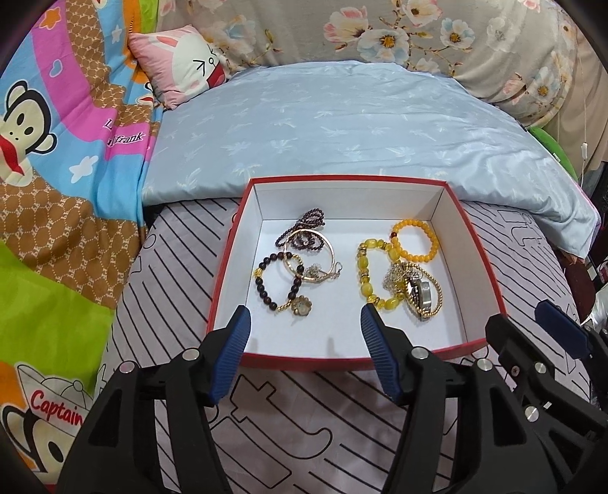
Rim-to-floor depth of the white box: 6.0 cm
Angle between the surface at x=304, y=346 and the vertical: 90°
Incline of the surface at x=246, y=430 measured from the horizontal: 0°
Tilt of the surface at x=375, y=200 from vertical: 3°
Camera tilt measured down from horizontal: 53°
